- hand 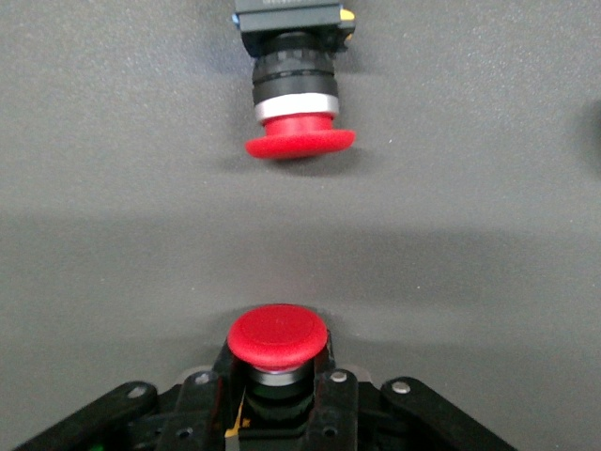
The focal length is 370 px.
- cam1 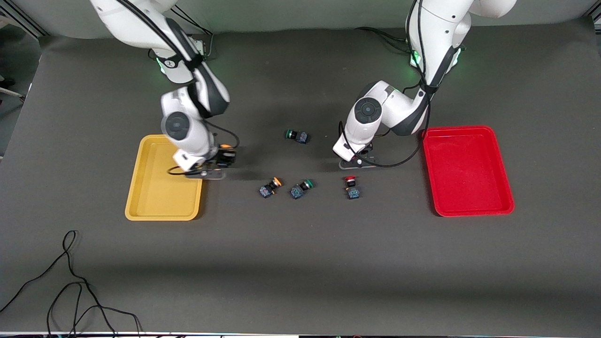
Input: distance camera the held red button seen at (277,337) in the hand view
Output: 13.7 cm
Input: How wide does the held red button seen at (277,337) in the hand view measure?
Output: 3.9 cm
